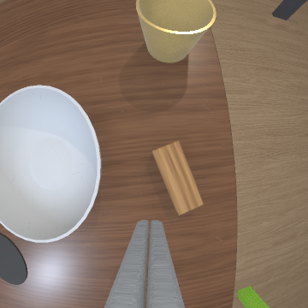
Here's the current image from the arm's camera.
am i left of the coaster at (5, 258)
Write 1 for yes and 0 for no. 0
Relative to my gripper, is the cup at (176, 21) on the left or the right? right
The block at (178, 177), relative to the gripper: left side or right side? right
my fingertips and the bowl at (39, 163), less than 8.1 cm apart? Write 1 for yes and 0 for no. 0
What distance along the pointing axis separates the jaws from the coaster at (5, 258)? 0.043 m
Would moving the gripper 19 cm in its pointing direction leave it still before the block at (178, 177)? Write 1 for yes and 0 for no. 0
